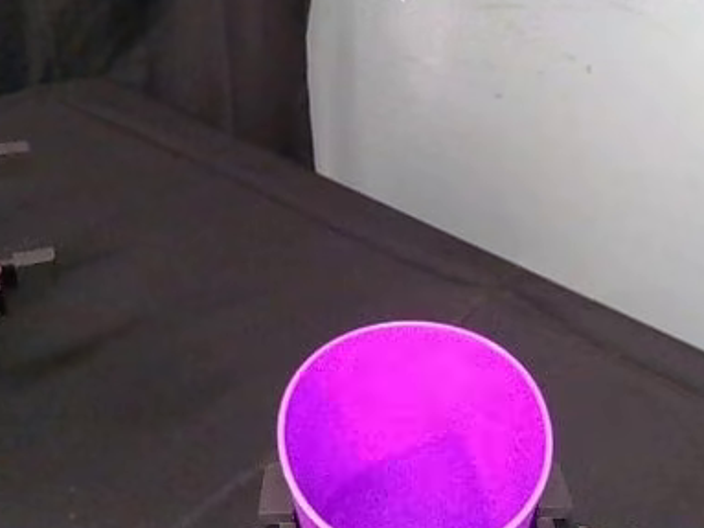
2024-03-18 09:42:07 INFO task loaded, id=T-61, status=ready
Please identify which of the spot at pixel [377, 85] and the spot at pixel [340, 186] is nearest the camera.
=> spot at pixel [340, 186]
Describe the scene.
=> A bright magenta and purple cup is at the bottom centre, seen from above, with parts of a gripper on either side. Behind it is a dark cloth-like surface, with dark fabric at the upper left and a pale panel at the upper right. Two small greyish pieces poke in from the left edge.
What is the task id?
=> The task id is T-61.
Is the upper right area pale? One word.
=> Yes
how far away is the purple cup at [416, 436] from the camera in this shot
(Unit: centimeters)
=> 19.1
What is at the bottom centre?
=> It is a bright purple-pink cup.
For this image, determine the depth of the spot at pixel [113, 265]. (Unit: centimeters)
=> 49.4
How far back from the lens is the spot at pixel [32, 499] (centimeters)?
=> 33.3
